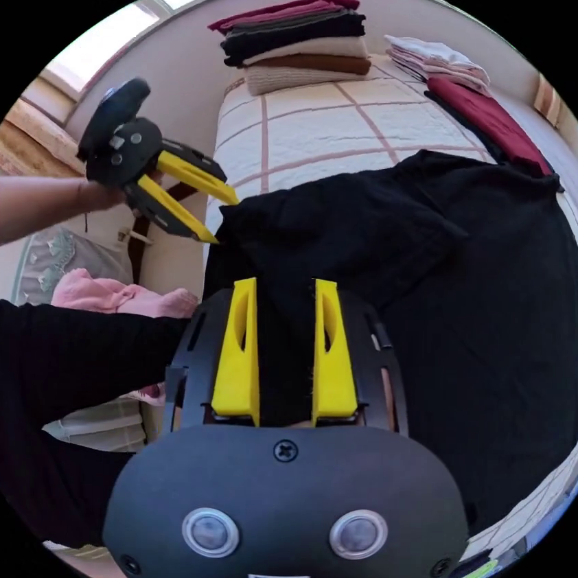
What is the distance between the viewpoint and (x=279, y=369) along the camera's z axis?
0.188 meters

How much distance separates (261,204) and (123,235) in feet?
4.479

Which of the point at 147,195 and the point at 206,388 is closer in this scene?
the point at 206,388

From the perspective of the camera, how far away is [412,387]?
6.11 inches

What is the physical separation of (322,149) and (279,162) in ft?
0.228

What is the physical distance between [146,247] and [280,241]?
1.500 m

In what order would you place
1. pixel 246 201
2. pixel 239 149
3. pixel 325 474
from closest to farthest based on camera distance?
pixel 325 474, pixel 246 201, pixel 239 149

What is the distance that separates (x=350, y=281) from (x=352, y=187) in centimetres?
11.5

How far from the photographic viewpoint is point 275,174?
257 millimetres

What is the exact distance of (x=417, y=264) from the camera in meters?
0.179

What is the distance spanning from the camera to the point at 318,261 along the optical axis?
19.9 cm

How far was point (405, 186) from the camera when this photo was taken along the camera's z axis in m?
0.198

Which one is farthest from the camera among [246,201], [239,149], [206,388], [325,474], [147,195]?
[239,149]

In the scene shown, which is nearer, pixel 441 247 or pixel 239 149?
pixel 441 247

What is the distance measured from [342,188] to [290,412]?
0.863 ft

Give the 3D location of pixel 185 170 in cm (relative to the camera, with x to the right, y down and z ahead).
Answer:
(-10.8, -12.7, 16.5)

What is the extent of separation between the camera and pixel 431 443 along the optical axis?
129mm

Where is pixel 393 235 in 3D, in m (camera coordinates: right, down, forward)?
(0.110, -0.058, 0.182)

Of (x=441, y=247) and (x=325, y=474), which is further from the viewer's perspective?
(x=441, y=247)

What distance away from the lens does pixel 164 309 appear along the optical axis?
557 mm

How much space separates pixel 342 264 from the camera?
19.1 centimetres

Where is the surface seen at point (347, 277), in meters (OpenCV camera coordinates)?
(0.061, -0.012, 0.194)

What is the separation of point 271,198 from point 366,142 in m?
0.185
